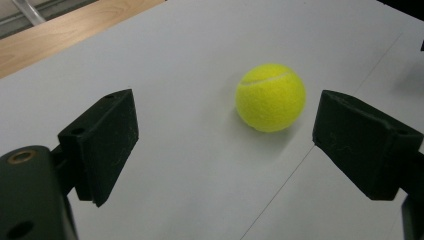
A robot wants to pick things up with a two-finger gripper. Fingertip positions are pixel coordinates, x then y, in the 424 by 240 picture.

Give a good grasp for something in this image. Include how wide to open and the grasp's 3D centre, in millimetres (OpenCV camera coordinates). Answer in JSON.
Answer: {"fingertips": [[227, 83], [309, 121]], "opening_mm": 87, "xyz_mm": [54, -18, 214]}

